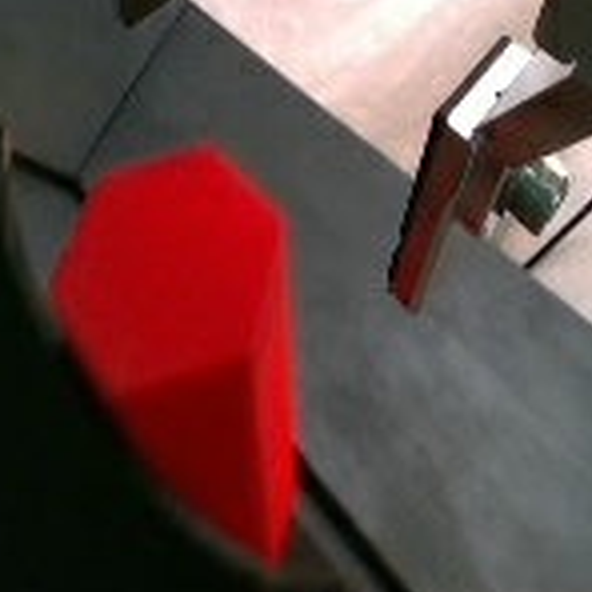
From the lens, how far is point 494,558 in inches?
13.01

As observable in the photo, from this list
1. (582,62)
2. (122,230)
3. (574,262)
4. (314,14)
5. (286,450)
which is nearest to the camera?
(582,62)

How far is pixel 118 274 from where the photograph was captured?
127mm

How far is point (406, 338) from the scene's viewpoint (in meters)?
0.398

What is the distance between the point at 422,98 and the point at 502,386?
0.864ft

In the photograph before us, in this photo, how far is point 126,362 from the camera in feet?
0.391

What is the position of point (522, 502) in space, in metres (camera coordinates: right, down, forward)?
(0.117, 0.080, 0.348)

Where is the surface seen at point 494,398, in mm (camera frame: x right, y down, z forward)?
(114, 44, 381)

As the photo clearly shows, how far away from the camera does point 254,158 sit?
1.551 feet

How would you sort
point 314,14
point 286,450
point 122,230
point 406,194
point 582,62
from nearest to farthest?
point 582,62, point 122,230, point 286,450, point 406,194, point 314,14

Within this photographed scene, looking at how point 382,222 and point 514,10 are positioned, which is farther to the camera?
point 514,10

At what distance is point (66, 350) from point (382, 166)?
0.382 metres

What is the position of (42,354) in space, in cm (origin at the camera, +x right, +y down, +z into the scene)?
(-5.5, 0.9, 13.1)

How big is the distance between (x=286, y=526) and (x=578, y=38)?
14.4cm

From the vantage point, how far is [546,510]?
1.140 feet

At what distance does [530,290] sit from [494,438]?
0.101m

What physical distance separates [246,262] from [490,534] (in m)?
0.254

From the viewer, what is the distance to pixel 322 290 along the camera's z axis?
411 mm

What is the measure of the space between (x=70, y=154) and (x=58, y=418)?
0.348 meters

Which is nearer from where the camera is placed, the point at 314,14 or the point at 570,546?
the point at 570,546

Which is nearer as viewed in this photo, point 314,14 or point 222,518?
point 222,518

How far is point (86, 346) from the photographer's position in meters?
0.121

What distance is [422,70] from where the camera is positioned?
586 mm
